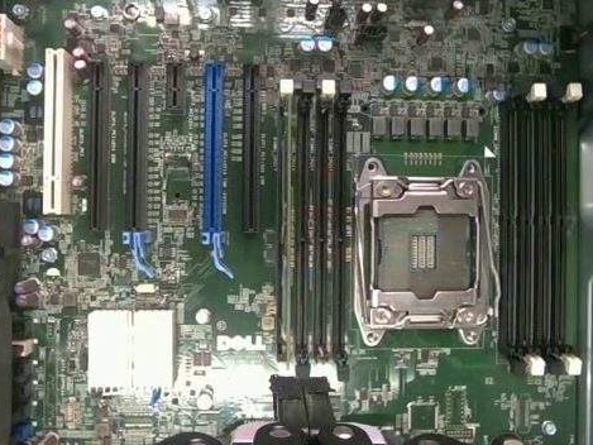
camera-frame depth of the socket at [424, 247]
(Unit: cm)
I'd estimate 28.1 centimeters.
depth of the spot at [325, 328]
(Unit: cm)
I'd estimate 27.8 centimeters.
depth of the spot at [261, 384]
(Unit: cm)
I'd estimate 27.7 centimeters.
